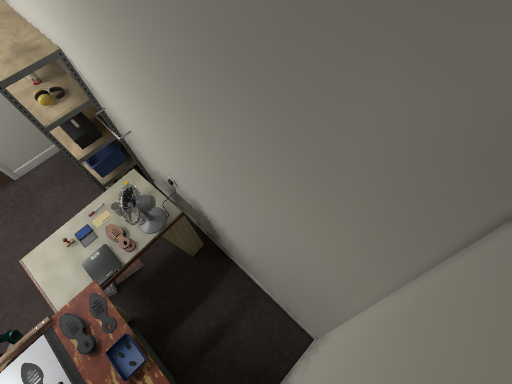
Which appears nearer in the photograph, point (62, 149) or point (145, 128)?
point (145, 128)

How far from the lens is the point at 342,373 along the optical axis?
59.5 cm

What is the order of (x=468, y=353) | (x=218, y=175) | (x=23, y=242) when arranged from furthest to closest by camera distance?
1. (x=23, y=242)
2. (x=218, y=175)
3. (x=468, y=353)

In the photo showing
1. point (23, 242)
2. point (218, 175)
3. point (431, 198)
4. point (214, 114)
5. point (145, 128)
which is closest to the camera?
point (431, 198)

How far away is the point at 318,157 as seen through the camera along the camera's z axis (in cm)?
57.6

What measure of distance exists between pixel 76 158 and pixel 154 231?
0.914 metres

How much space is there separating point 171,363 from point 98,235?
1150 mm

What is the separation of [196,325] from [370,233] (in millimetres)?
2201

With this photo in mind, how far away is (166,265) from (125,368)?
124.1 centimetres

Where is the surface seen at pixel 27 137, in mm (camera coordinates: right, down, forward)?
(-2459, -587, 3177)

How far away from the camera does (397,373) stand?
0.335 m

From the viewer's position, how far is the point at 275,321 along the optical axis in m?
2.409

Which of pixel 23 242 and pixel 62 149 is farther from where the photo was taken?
pixel 23 242

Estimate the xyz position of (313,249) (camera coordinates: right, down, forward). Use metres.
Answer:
(0.187, 0.187, 0.958)

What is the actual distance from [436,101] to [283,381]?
2308 millimetres

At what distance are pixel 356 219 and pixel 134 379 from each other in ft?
4.824

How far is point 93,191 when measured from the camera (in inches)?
125.27

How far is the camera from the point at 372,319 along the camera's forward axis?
734 mm

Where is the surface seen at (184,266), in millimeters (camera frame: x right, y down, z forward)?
(-653, 680, 2694)

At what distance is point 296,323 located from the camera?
2.390 metres

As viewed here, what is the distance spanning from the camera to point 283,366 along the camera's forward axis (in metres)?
2.248

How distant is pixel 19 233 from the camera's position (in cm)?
299.2

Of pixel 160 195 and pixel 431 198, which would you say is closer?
pixel 431 198
